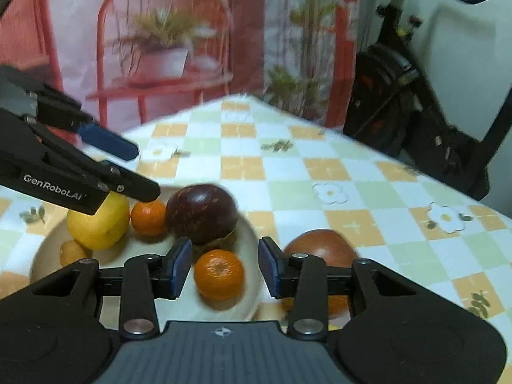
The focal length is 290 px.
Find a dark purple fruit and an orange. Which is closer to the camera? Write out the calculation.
Dark purple fruit: at (202, 213), depth ~ 21.4 cm
Orange: at (219, 271), depth ~ 19.2 cm
Depths: 19.2 < 21.4
Closer: orange
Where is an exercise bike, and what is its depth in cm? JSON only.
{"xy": [395, 115], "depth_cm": 95.1}
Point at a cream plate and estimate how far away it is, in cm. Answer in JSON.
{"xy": [189, 307], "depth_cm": 19.7}
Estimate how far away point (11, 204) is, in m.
0.302
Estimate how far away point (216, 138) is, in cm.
43.4
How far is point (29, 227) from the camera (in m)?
0.271
